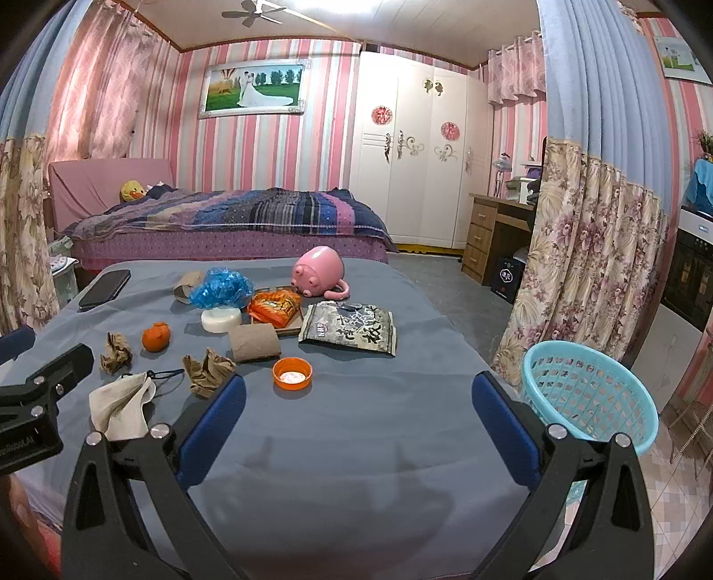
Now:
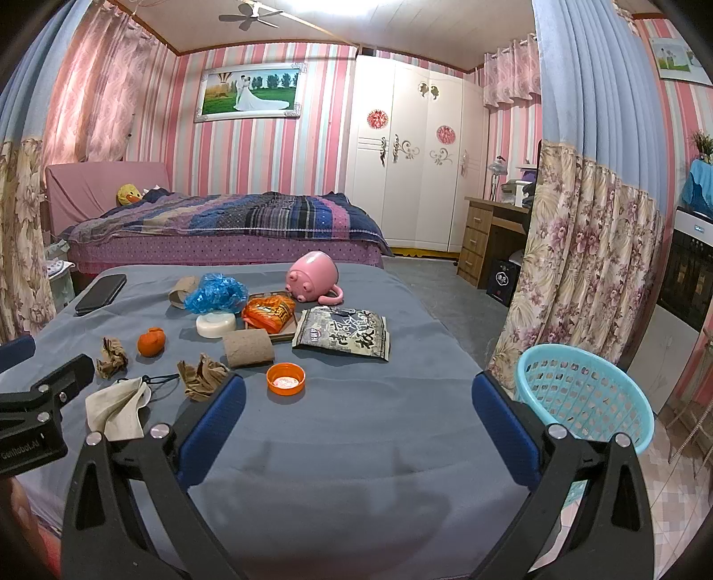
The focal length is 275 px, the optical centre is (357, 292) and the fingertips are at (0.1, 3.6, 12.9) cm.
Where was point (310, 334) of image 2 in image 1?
[317, 328]
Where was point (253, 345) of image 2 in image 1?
[260, 339]
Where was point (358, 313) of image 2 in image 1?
[365, 308]
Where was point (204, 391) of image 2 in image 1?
[209, 386]
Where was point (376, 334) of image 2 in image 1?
[383, 329]
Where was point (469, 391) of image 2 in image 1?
[470, 390]
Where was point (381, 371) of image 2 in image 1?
[388, 366]
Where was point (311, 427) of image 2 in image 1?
[318, 422]
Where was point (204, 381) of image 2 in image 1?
[209, 376]
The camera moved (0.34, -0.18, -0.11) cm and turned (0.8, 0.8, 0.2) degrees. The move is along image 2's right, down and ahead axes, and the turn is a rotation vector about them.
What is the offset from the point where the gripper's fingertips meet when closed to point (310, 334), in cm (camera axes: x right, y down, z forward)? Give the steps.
In image 1: (317, 328)
Lens distortion: small
Corrected for the turn = (317, 328) rotated by (-0.8, -0.8, -0.2) degrees = (313, 332)
Disparity in x = 313 - 310 = 3 px, too small to triangulate
Estimated depth ≈ 33.2 cm
Right of the camera = (x - centre x) * depth / focal length = (310 - 357) * 33.2 / 275 = -5.7 cm
Down from the camera = (y - centre y) * depth / focal length = (334 - 292) * 33.2 / 275 = 5.1 cm
From the fingertips = (right, down, depth) - fingertips = (-5.7, 5.1, 33.2) - (0.1, 3.6, 12.9) = (-5.8, 1.5, 20.3) cm
Between the fingers? no
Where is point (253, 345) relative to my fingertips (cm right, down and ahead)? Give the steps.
In image 1: (260, 339)
Lens distortion: small
Corrected for the turn = (260, 339) rotated by (-0.8, -0.8, -0.2) degrees = (256, 344)
Disparity in x = 256 - 253 = 3 px, too small to triangulate
Estimated depth ≈ 28.3 cm
Right of the camera ≈ -11.4 cm
Down from the camera ≈ 5.7 cm
From the fingertips = (right, down, depth) - fingertips = (-11.4, 5.7, 28.3) - (0.1, 3.6, 12.9) = (-11.5, 2.1, 15.4) cm
Between the fingers? no
